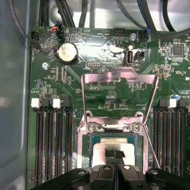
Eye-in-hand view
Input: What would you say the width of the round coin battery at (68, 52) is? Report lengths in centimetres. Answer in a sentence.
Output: The round coin battery at (68, 52) is approximately 2.4 cm in width.
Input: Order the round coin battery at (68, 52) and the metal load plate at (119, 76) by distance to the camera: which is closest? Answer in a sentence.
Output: Comparing the round coin battery at (68, 52) and the metal load plate at (119, 76), the smaller distance from the camera belongs to the metal load plate.
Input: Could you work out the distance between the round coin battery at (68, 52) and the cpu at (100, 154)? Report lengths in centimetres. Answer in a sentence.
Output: Taking depth into account, the round coin battery at (68, 52) and the cpu at (100, 154) are 11.2 cm apart.
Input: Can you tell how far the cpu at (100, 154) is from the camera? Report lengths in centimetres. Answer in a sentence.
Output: Relative to the camera, the cpu at (100, 154) sits at a depth of 16.1 cm.
